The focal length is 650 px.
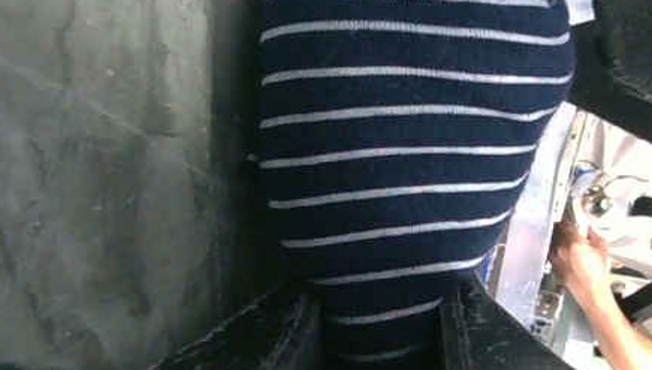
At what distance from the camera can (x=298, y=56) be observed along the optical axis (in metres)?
0.097

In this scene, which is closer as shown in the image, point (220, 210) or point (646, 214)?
point (220, 210)

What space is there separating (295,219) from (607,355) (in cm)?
102.4

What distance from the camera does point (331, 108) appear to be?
0.317ft

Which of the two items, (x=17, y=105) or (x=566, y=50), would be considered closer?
(x=17, y=105)

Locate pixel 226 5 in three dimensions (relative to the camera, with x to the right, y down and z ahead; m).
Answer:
(-0.015, -0.028, 0.104)

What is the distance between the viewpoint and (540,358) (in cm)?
7.9

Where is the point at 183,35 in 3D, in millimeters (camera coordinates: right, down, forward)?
(-20, -22, 97)

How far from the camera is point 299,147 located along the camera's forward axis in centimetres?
9.9

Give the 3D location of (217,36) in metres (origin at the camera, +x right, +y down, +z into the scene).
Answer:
(-0.016, -0.023, 0.104)

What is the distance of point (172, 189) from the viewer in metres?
0.102

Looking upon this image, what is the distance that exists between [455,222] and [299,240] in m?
0.025

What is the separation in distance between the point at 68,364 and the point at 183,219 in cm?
2.7

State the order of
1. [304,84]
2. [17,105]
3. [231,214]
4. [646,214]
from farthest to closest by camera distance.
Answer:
[646,214] > [231,214] > [304,84] > [17,105]

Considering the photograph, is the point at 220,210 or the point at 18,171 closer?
the point at 18,171

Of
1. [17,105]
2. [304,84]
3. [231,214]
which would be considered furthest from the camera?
[231,214]

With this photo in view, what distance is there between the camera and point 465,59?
96mm

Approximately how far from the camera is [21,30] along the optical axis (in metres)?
0.073

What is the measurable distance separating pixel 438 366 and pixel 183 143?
0.051 m

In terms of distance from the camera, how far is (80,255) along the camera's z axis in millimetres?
88

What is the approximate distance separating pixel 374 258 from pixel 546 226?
65.0 centimetres

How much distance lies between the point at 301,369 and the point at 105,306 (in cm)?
3.3

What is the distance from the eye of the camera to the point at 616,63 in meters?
0.088
